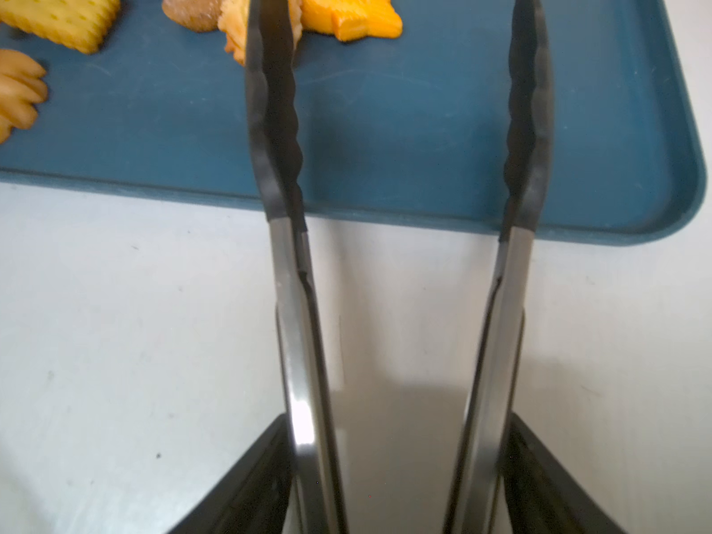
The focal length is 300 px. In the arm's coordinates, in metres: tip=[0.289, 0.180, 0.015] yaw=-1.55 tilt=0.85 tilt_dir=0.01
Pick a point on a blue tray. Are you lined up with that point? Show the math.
Blue tray: at (141, 127)
Spot straight below the gripper: (393, 430)
Offset right in the picture ~ -0.116 m
Offset up in the picture ~ 0.114 m
Picture right, in the arm's axes = (cos(yaw), sin(yaw)) = (cos(-1.55), sin(-1.55)) = (0.021, -1.000)
Picture up, in the arm's axes = (-sin(yaw), cos(yaw)) = (1.000, 0.021)
Move = offset right * picture right + offset up * picture up = -0.116 * (0.021, -1.000) + 0.114 * (1.000, 0.021) = (0.112, 0.118) m
New position = tip + move = (0.289, 0.180) + (0.112, 0.118) = (0.401, 0.298) m
Length of the move = sqrt(0.112**2 + 0.118**2) = 0.163 m
Lined up (within 0.02 m)? 0.163 >= 0.02, so no
